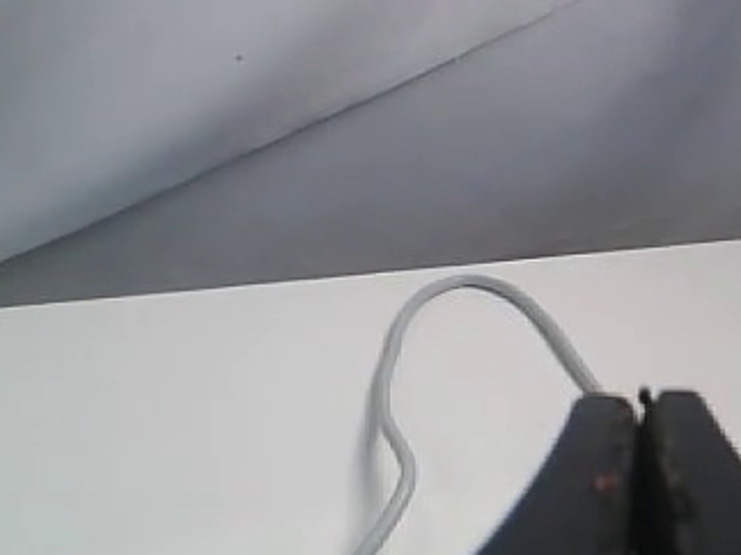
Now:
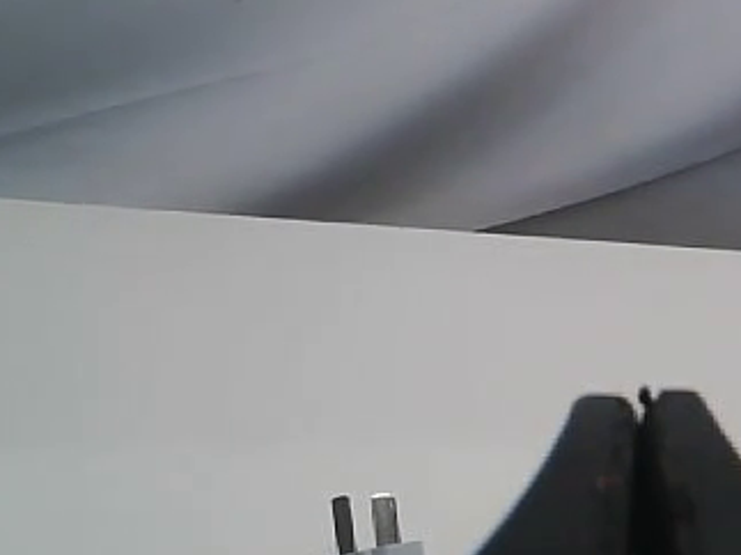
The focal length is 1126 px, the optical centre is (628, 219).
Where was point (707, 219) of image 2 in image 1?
[190, 247]
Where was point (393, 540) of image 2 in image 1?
out of view
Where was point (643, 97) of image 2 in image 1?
[85, 122]
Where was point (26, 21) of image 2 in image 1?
out of view
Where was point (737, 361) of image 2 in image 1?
[202, 424]
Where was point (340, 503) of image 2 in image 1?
out of view
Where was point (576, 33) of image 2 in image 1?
out of view
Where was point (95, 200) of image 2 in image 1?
out of view
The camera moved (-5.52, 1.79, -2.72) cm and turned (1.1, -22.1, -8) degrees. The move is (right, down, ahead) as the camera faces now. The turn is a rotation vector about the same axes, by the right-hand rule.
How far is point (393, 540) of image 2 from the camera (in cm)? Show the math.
Same point in image 1: out of view, so can't triangulate
Estimated depth: about 40.7 cm
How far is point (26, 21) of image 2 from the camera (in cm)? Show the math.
Same point in image 1: out of view, so can't triangulate
Estimated depth: about 86.0 cm
